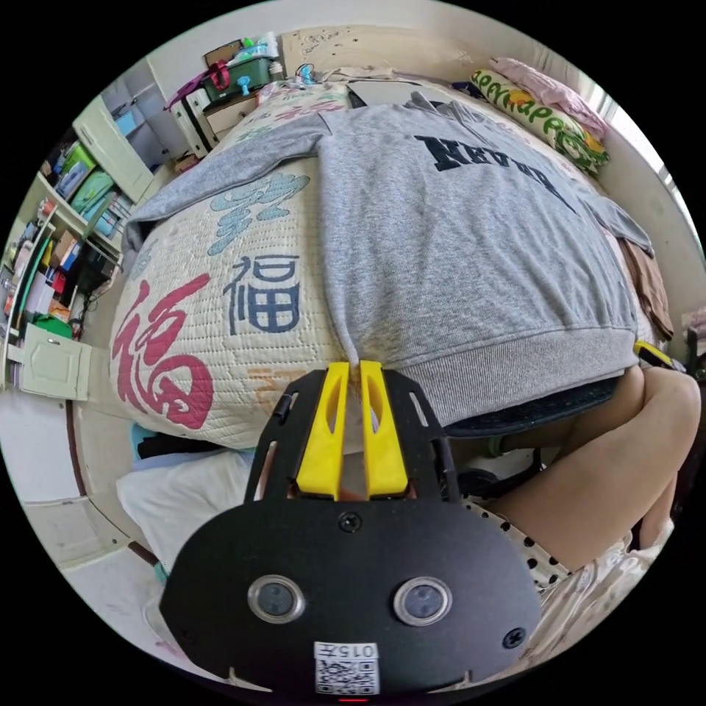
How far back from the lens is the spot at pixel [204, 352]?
21.0 centimeters
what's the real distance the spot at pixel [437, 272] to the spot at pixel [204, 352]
28.6 centimeters
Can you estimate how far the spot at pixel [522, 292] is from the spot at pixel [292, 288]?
27.3 centimeters
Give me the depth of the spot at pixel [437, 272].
20.3 centimeters
